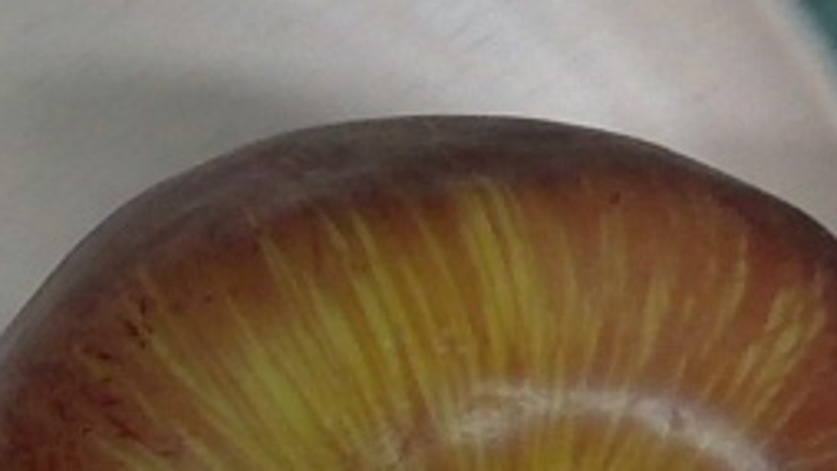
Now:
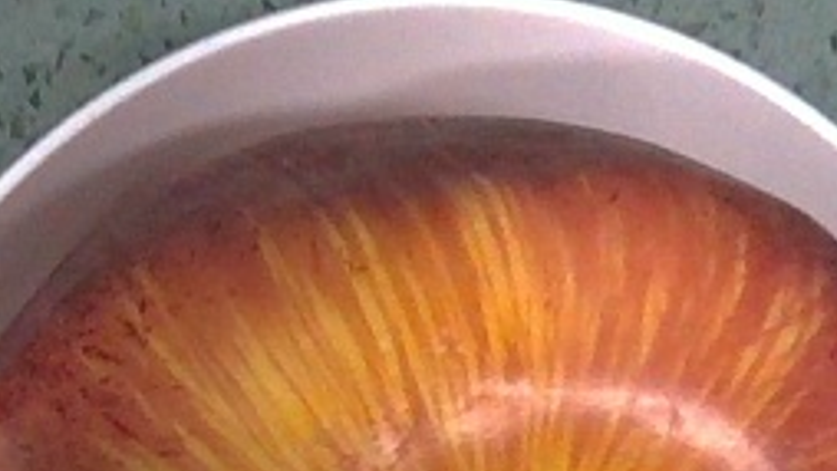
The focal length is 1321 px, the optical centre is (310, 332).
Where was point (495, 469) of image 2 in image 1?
moved
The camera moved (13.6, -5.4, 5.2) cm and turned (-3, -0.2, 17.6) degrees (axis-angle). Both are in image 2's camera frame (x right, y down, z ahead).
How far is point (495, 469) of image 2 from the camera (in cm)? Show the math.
Same point in image 1: it moved, so can't triangulate
Estimated depth ≈ 8.0 cm
